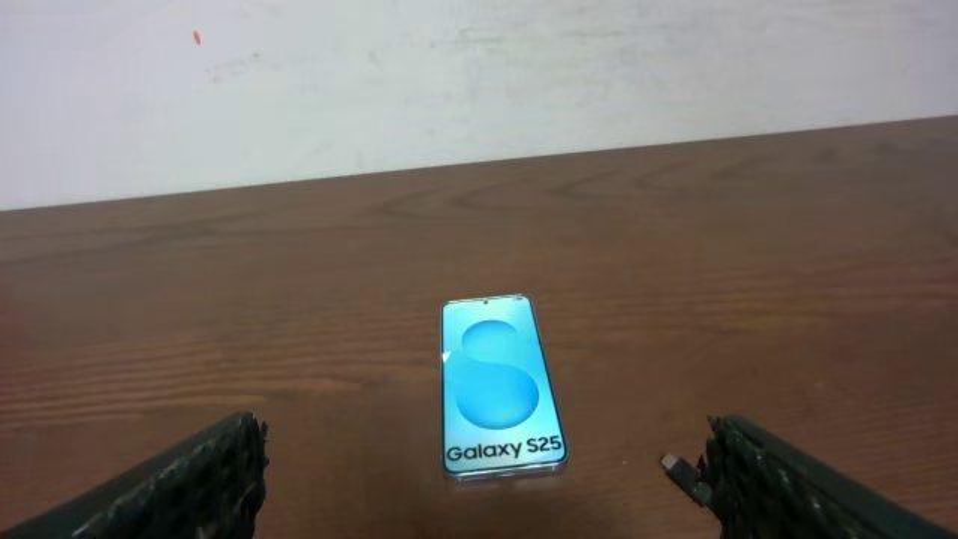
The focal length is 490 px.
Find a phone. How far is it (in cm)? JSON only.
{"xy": [503, 436], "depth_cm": 27.5}
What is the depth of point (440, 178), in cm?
58.3
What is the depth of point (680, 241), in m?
0.447
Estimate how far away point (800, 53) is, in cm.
60.4
